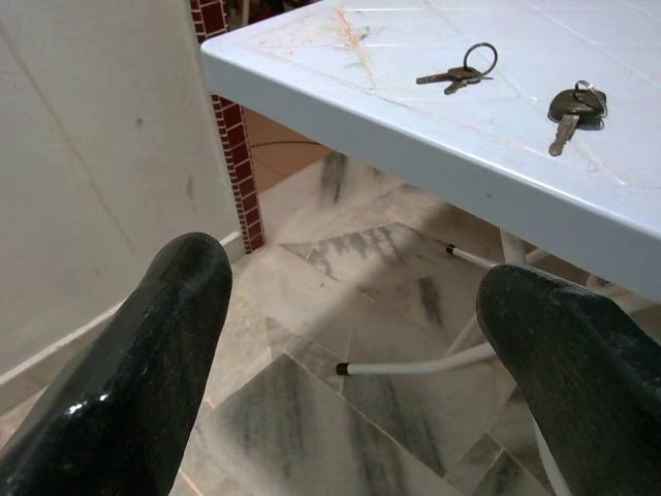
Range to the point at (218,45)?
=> 0.408 m
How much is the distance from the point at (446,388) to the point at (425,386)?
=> 0.047 m
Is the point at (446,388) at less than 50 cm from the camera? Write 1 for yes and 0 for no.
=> 0
